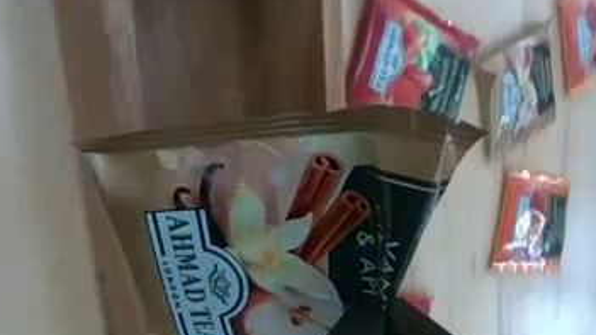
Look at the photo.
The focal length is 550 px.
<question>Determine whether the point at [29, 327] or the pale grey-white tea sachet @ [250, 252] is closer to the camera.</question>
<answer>The pale grey-white tea sachet @ [250, 252].</answer>
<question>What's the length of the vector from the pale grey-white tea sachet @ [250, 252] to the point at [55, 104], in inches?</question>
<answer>4.3 inches.</answer>
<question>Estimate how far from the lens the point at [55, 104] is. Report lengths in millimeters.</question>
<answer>187 millimeters.</answer>
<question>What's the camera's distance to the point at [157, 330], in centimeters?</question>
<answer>11.9 centimeters.</answer>
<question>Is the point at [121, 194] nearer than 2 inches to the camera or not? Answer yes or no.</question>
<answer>No.</answer>
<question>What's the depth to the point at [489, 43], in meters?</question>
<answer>0.309 meters.</answer>
